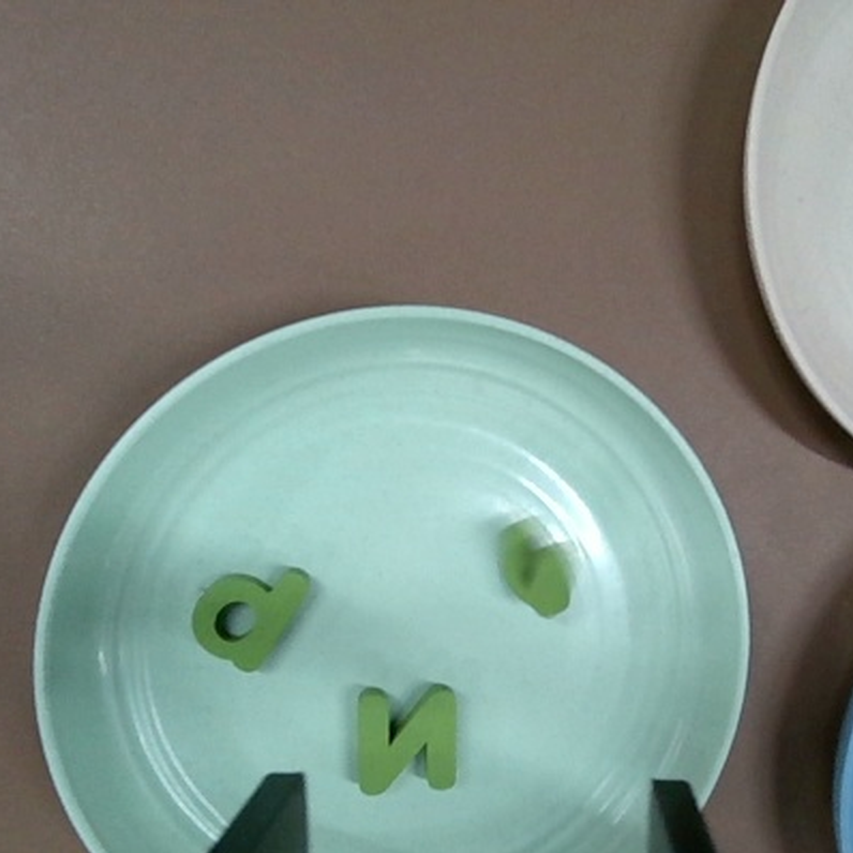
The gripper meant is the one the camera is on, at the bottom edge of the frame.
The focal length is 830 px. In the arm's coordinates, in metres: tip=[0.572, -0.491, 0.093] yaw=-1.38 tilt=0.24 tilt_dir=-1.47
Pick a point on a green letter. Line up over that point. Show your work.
Green letter: pixel (386, 749)
Where the gripper would land: (428, 704)
Gap right in the image ≈ -0.012 m
Gap up in the image ≈ -0.013 m
Image right, in the arm's axes = (cos(yaw), sin(yaw)) = (cos(-1.38), sin(-1.38)) = (0.190, -0.982)
Image up, in the arm's axes = (-sin(yaw), cos(yaw)) = (0.982, 0.190)
Move = gap right × image right + gap up × image up = -0.012 × (0.190, -0.982) + (-0.013) × (0.982, 0.190) = (-0.015, 0.009) m
Goal = tip + move = (0.572, -0.491) + (-0.015, 0.009) = (0.557, -0.482) m
Length of the move = √((-0.015)² + 0.009²) = 0.017 m
Already lined up (within 0.02 m)? 0.017 < 0.02, so yes
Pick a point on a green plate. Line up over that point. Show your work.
Green plate: pixel (363, 449)
Where the gripper would land: (428, 704)
Gap right in the image ≈ -0.015 m
Gap up in the image ≈ 0.075 m
Image right, in the arm's axes = (cos(yaw), sin(yaw)) = (cos(-1.38), sin(-1.38)) = (0.190, -0.982)
Image up, in the arm's axes = (-sin(yaw), cos(yaw)) = (0.982, 0.190)
Move = gap right × image right + gap up × image up = -0.015 × (0.190, -0.982) + 0.075 × (0.982, 0.190) = (0.071, 0.029) m
Goal = tip + move = (0.572, -0.491) + (0.071, 0.029) = (0.643, -0.462) m
Length of the move = √(0.071² + 0.029²) = 0.077 m
Already lined up (within 0.02 m)? 0.077 ≥ 0.02, so no
